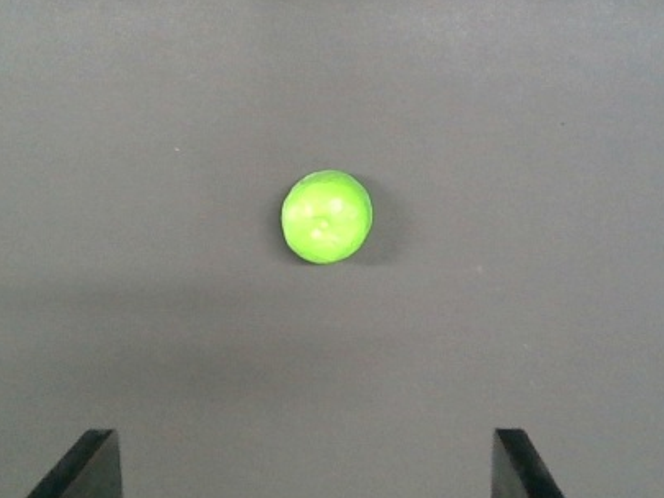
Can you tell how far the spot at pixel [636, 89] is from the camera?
53.6 centimeters.
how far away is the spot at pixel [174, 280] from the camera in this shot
59.5 centimeters.
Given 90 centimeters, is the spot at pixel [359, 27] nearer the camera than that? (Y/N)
Y.
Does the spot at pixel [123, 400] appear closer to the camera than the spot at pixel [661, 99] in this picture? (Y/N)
N.
